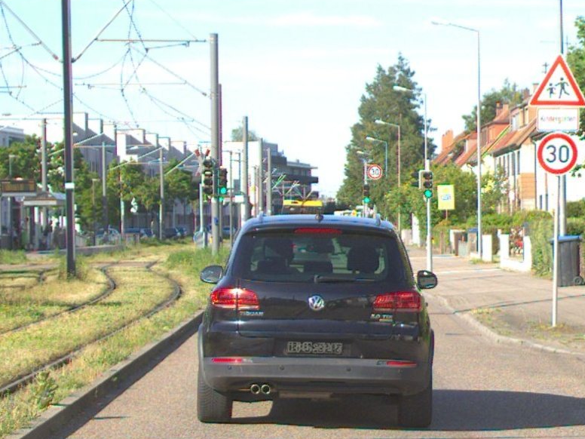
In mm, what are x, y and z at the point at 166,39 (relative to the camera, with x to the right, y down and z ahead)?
(-2975, -4209, 61231)

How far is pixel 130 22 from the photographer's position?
2405 inches

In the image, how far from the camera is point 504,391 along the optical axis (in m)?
24.7

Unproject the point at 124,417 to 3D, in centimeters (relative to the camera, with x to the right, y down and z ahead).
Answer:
(-135, 158, 2080)

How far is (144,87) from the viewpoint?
79274 millimetres

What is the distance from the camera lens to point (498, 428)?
803 inches

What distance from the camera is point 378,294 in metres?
19.2

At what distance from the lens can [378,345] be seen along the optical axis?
19.2 m

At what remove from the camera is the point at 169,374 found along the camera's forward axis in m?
26.1

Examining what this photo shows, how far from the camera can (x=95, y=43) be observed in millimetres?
61040

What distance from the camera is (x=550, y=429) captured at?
808 inches
